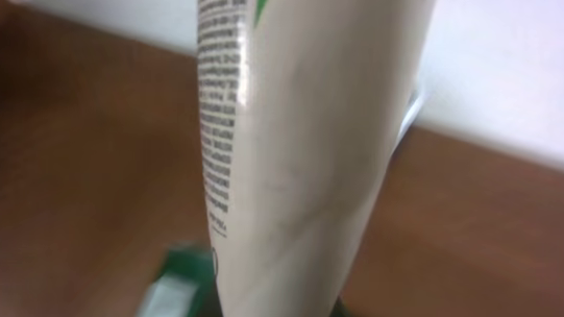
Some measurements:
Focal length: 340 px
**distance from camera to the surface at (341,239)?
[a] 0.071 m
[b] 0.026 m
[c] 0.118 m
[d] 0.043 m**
a

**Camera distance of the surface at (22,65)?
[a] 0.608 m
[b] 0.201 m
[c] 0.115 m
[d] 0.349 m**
a

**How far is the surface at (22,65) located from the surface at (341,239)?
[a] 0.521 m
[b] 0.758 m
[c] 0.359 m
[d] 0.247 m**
b

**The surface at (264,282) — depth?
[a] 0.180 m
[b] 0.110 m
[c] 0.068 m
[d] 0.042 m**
c

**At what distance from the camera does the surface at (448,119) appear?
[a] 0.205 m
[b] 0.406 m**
b

